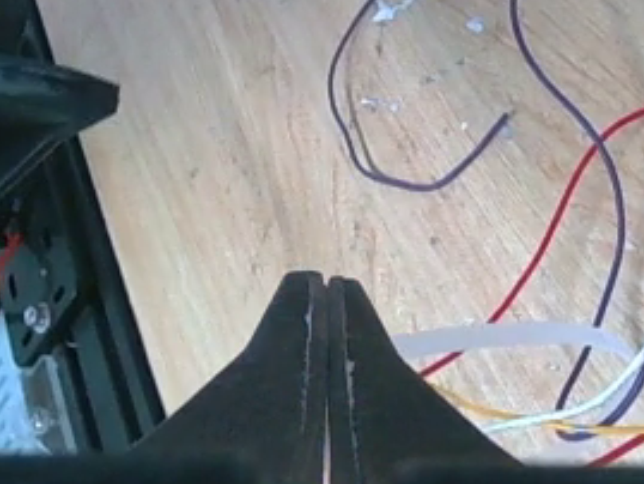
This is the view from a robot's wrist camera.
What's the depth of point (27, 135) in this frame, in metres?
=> 0.219
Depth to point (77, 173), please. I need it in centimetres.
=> 48.8
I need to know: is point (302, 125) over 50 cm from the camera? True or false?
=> false
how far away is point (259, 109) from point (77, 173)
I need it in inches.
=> 5.6
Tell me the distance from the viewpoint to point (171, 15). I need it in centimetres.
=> 44.9
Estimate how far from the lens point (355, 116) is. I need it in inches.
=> 13.5
